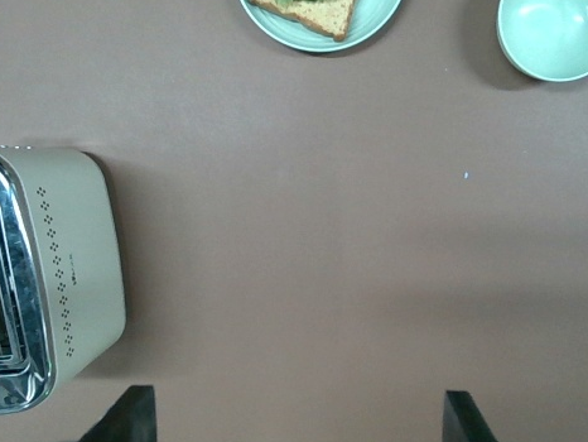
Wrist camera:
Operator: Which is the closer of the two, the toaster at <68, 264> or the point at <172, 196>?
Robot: the toaster at <68, 264>
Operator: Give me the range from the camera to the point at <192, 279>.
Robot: 62.0 centimetres
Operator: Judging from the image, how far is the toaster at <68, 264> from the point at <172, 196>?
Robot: 15.1 centimetres
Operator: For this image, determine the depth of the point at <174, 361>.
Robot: 63.5 centimetres
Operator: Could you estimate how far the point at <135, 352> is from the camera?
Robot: 63.9 centimetres
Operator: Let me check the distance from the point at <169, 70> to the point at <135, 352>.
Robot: 35.5 centimetres
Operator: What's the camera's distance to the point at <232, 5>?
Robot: 57.7 centimetres
